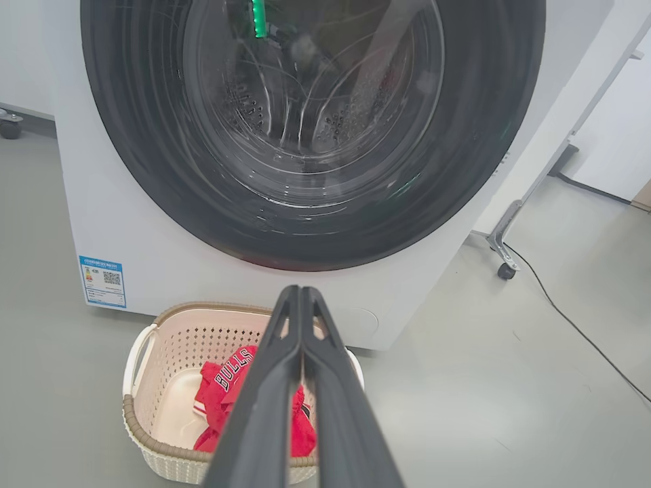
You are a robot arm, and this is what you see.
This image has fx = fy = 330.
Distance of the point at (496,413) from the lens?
Roughly 65.2 centimetres
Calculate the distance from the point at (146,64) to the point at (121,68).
Roughly 2.6 centimetres
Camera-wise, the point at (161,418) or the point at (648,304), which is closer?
The point at (161,418)
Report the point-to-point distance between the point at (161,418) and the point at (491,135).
Roughly 52.5 centimetres
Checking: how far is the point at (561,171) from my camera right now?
Roughly 289.2 centimetres
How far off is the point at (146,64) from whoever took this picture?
Roughly 31.2 centimetres
